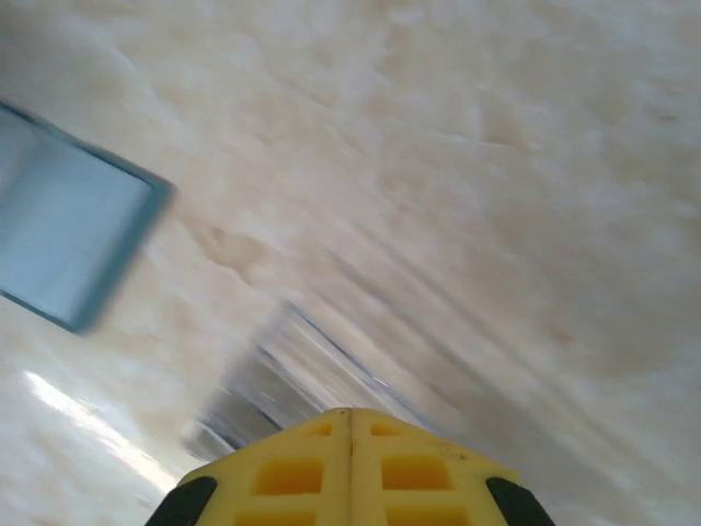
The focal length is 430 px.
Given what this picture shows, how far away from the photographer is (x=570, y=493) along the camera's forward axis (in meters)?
0.269

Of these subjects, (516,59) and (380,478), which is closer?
(380,478)

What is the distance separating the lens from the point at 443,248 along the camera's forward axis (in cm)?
28.4

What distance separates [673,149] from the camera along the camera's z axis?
304 mm

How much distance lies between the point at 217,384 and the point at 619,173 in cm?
30.5

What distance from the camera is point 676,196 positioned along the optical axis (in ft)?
0.984

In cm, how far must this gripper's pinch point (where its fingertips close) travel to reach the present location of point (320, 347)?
17.9

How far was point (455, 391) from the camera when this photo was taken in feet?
0.894

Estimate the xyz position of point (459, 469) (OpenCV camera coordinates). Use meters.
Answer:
(0.017, 0.031, 0.066)

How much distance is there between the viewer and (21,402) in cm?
25.4

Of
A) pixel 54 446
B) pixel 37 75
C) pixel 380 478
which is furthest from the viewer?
pixel 37 75

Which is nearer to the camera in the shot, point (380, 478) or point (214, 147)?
point (380, 478)

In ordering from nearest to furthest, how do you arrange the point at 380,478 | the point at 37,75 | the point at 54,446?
the point at 380,478 < the point at 54,446 < the point at 37,75

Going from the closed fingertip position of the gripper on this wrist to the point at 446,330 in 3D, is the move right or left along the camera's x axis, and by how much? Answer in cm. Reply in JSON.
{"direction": "right", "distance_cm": 6.1}

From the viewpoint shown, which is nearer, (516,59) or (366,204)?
(366,204)

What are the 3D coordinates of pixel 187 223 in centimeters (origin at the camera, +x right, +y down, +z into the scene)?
(-10.4, -2.9, 27.4)

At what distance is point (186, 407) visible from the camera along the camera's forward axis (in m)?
0.260

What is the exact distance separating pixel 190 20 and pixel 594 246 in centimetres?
31.5

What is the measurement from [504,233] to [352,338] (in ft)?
0.403

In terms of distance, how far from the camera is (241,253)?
274mm

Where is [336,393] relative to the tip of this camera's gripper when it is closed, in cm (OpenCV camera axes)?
(-0.9, 4.3, 17.4)

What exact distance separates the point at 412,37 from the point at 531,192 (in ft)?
0.447

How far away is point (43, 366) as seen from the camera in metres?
0.257

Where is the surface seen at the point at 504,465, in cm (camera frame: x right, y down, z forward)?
(9.7, 12.4, 26.9)

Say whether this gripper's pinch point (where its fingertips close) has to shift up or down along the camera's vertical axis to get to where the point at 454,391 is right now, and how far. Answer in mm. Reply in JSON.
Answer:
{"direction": "down", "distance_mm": 43}

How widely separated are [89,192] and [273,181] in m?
0.114

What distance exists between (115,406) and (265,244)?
13.2cm
